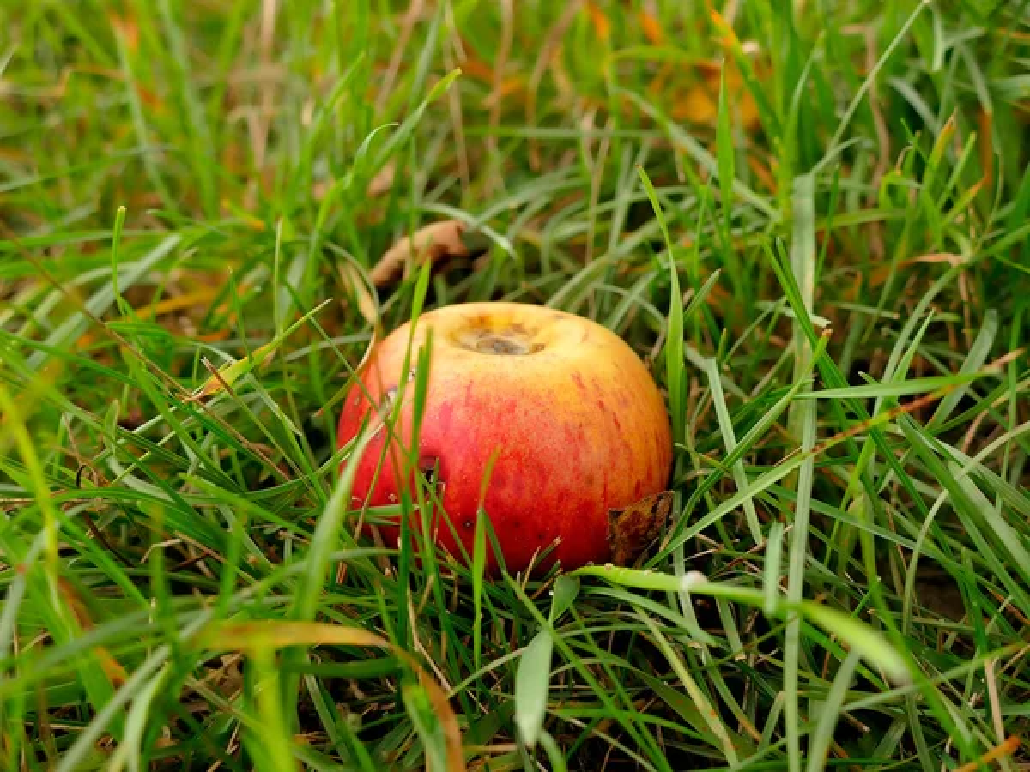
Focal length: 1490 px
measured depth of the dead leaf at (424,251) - 39.1 centimetres.
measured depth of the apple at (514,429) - 31.6 centimetres.
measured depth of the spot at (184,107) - 45.2 centimetres.
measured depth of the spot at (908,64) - 41.0 centimetres.
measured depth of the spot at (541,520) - 31.6 centimetres.
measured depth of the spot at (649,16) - 46.9 centimetres.
